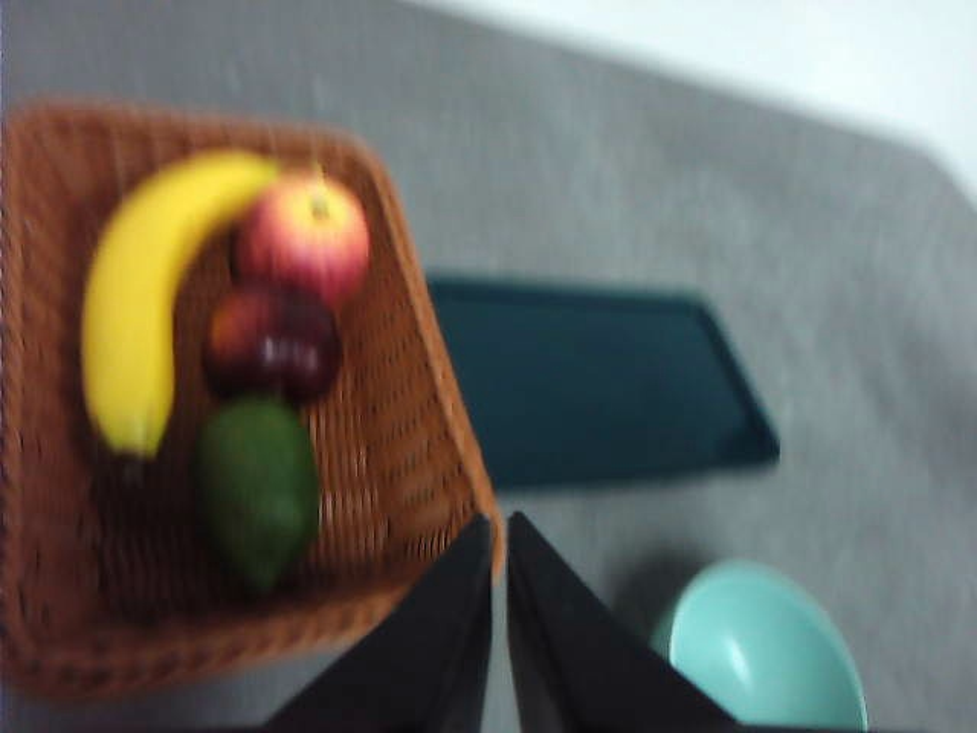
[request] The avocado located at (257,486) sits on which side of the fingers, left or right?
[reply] Left.
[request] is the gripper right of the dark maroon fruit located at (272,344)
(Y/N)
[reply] Y.
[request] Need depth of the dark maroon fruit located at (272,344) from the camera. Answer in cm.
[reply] 32.5 cm.
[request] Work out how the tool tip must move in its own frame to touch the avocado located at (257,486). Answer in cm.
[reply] Left 10.1 cm, then down 7.6 cm, then forward 14.7 cm.
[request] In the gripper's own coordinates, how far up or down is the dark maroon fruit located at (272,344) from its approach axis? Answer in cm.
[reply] Down 3.3 cm.
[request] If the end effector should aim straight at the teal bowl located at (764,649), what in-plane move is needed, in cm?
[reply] Right 15.1 cm, then down 22.2 cm.
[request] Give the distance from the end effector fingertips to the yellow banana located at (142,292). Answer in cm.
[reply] 26.7 cm.
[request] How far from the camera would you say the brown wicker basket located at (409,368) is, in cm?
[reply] 36.9 cm.
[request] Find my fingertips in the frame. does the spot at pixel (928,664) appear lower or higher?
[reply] Lower.
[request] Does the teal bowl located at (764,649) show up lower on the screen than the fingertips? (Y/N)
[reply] Y.
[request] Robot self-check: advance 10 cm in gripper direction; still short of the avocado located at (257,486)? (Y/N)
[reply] Y.
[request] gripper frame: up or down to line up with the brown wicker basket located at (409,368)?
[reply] Down.
